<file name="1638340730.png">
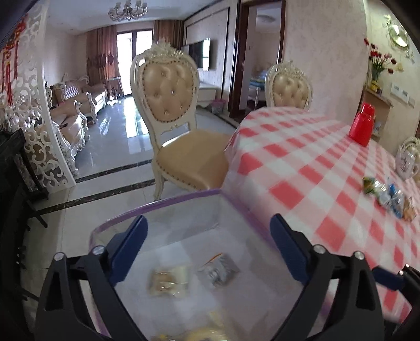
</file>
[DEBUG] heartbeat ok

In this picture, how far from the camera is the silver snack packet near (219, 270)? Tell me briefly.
Approximately 10.2 inches.
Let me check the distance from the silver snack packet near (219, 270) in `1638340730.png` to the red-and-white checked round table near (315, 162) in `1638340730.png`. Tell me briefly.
Roughly 13.8 inches in a straight line.
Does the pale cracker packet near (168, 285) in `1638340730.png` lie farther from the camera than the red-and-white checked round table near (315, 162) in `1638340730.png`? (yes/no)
No.
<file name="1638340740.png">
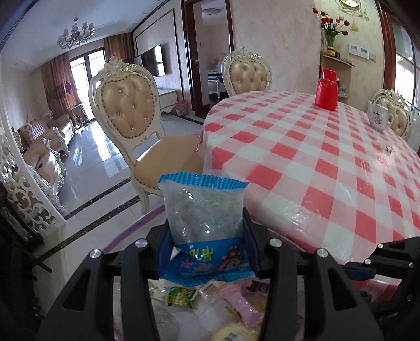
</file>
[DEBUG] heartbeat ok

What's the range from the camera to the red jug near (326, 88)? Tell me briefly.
Approximately 23.7 inches.
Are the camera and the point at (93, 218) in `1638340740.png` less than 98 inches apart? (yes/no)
Yes.
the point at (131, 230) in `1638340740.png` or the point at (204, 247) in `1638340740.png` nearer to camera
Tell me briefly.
Should be the point at (204, 247) in `1638340740.png`.
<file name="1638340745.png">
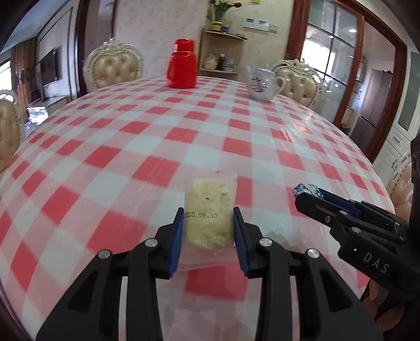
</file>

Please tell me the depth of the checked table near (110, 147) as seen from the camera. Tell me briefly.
Estimated at 10.0 inches.
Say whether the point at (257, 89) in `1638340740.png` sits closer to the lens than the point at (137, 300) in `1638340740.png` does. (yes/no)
No.
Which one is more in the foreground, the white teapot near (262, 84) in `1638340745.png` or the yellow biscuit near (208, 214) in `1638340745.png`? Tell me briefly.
The yellow biscuit.
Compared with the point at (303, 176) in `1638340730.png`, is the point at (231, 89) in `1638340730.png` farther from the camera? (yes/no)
Yes.
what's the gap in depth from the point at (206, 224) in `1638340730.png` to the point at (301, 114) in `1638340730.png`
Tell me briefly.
Roughly 17.7 inches.
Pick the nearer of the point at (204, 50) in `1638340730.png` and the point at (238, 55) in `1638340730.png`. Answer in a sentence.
The point at (238, 55) in `1638340730.png` is nearer the lens.
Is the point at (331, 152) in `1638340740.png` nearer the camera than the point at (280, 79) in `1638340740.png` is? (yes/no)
Yes.
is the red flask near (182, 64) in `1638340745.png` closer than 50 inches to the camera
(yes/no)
Yes.
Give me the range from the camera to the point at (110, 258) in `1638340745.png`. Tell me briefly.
Around 2.4 inches.
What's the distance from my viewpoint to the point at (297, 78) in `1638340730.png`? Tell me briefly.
Somewhere near 44.6 inches.
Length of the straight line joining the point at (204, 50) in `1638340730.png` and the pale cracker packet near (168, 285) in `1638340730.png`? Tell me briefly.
Straight line: 149.4 inches.
